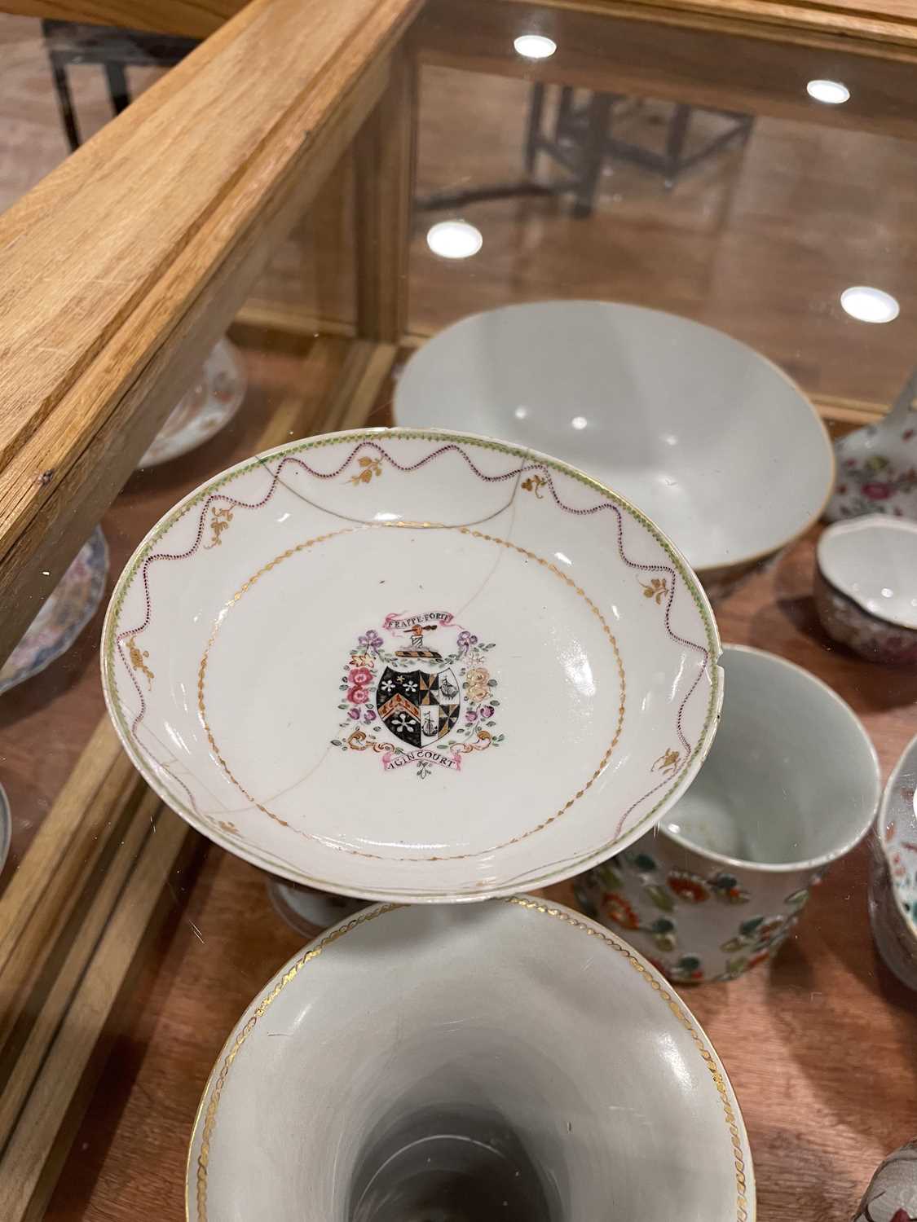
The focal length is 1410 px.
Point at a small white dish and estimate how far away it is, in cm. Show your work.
Pixel: (410, 664)
Edges: (107, 644), (718, 688)
Apparent size = √((718 - 107)² + (688 - 644)²) = 613 px
True size ≈ 13.1 cm
Distance = focal length · true size / apparent size = 1410 · 13.1 / 613 = 30.1 cm
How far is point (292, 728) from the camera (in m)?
0.29
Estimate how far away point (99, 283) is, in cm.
29.7
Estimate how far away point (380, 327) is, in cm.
44.1
